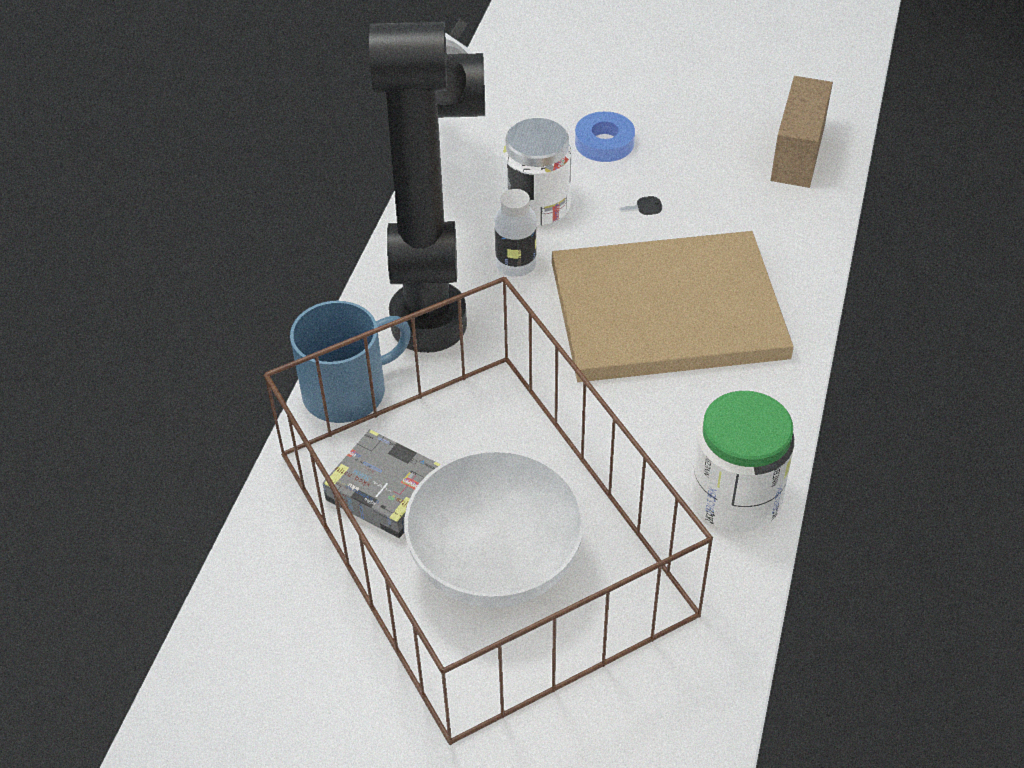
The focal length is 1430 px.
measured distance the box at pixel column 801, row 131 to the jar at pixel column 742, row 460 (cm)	51
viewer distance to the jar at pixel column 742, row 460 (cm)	124
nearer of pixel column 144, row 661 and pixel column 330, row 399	pixel column 330, row 399
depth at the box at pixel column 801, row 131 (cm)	159
